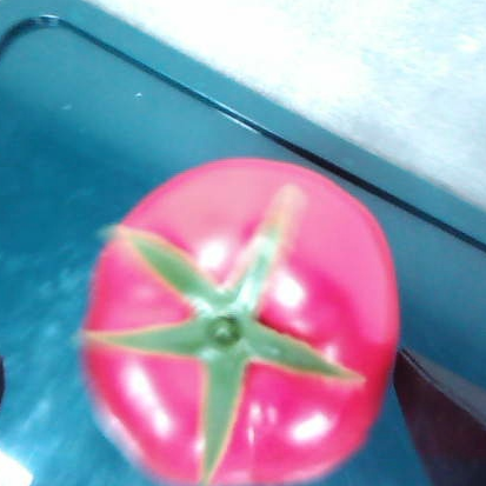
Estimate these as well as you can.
Does the hand have to go higher or lower in its camera image to point at the tomato at column 243, row 326?
1) down
2) up
-> 2)
Sideways distance, fingertips to the tomato at column 243, row 326?
-> right by 0.8 cm
